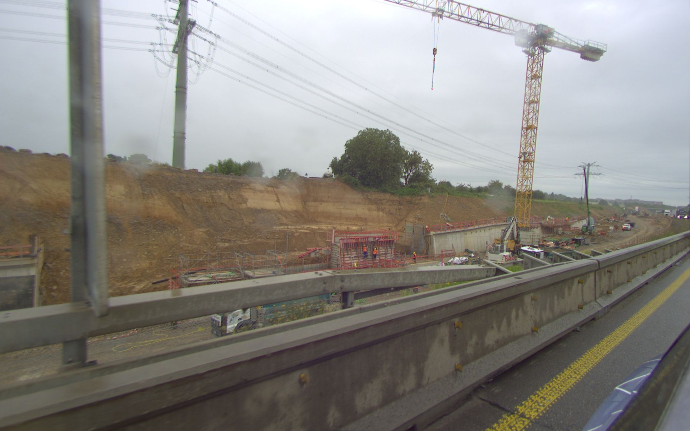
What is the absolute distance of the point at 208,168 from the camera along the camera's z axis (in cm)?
7748

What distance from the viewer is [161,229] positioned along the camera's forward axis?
47.1 m

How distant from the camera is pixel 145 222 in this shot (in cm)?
4671

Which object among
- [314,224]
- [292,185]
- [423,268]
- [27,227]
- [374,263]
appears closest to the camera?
[27,227]

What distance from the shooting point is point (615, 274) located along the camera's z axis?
5.89m

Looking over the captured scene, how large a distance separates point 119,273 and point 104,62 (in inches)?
1760

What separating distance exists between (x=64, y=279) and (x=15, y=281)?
30.6ft

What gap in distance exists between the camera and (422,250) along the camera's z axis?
60.8 m

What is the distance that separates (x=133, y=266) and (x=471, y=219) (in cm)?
5958

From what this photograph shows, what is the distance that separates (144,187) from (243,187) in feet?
58.4

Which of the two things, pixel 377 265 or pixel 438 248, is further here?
pixel 438 248

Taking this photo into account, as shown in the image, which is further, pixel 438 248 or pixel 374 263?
pixel 438 248

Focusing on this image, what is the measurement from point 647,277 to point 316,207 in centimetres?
6787

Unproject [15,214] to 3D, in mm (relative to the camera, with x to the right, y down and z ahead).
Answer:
(-31550, 328, 34686)

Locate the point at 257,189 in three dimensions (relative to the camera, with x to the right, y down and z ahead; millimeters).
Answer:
(-15786, -4095, 67507)

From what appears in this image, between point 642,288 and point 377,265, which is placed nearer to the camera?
point 642,288

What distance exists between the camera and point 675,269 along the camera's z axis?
9.50 meters

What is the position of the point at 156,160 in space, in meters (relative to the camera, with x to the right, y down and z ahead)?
(-39.23, -10.49, 75.98)

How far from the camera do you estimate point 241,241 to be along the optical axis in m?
52.1

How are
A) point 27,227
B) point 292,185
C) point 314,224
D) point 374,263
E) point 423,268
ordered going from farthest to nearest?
point 292,185, point 314,224, point 374,263, point 423,268, point 27,227

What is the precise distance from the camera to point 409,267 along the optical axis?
52010mm

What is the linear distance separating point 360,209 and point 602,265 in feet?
228

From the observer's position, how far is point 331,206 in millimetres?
74849
